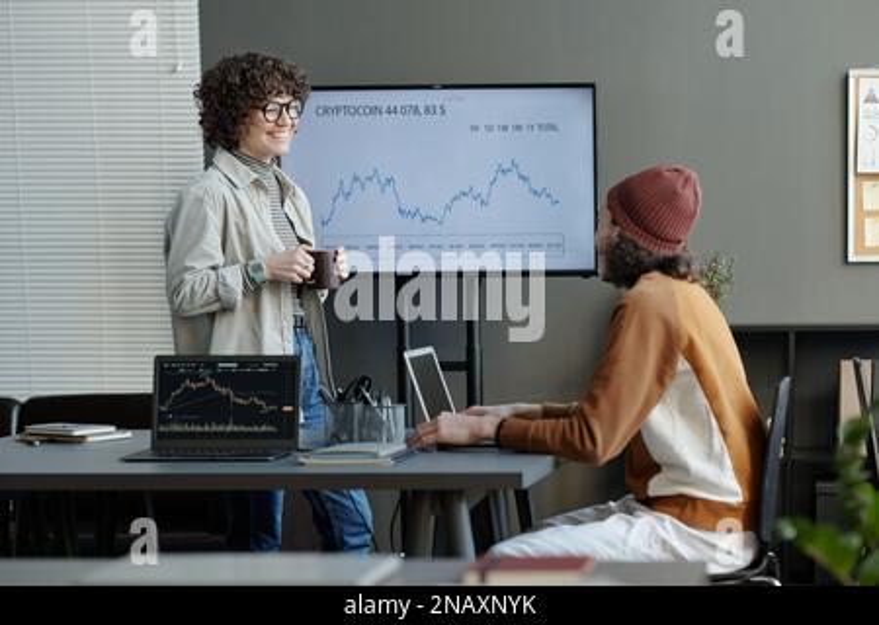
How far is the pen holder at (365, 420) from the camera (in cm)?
443.6
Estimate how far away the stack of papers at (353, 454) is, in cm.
415.5
